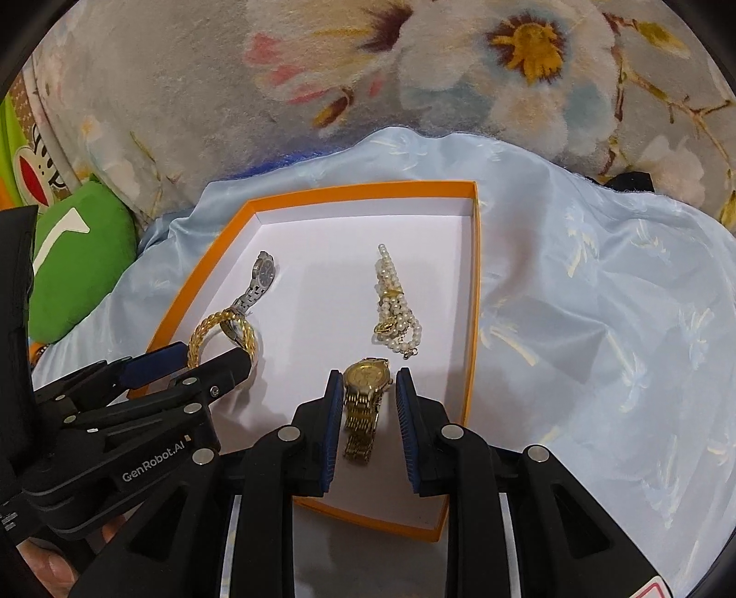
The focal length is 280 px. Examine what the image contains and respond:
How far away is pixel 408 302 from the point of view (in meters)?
0.17

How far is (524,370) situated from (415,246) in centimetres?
10.9

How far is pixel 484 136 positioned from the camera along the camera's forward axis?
0.660ft

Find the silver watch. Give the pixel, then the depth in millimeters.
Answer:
(260, 281), 196 millimeters

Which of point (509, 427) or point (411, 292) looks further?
point (411, 292)

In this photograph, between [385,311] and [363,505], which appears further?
[385,311]

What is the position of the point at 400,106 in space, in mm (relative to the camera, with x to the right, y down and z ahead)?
(29, -191, 218)

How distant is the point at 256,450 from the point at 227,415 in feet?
0.33

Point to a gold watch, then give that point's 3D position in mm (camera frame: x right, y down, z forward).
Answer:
[364, 405], at (-3, 45, 128)

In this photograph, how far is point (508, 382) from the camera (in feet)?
0.42

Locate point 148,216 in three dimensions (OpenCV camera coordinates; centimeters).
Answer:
(-39.5, -16.6, 37.7)

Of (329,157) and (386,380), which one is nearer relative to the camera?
(386,380)

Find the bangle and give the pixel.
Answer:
[199, 335]

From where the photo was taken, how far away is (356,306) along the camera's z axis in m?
0.17

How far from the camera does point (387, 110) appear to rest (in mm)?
224

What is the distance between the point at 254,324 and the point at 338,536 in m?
0.14

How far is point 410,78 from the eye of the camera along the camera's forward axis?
0.625 ft

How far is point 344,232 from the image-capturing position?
0.22 metres

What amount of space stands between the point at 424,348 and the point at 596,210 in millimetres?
174

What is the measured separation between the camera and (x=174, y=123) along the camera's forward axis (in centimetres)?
23.5
